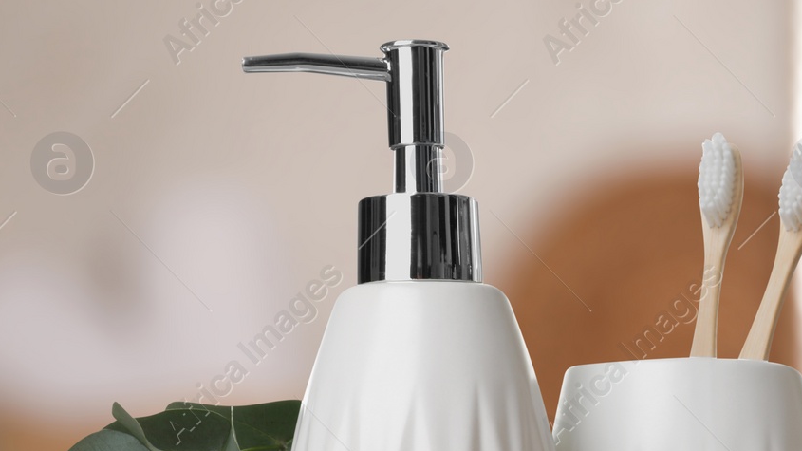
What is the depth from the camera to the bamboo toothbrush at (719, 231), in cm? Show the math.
Edge pixels: (722, 135), (712, 356)
Real size across the view ~ 6.1 cm
Apparent size = sqrt((722 - 712)**2 + (356 - 135)**2) = 221 px
Focal length ~ 3530 px
Depth = focal length * real size / apparent size = 3530 * 6.1 / 221 = 97.4 cm
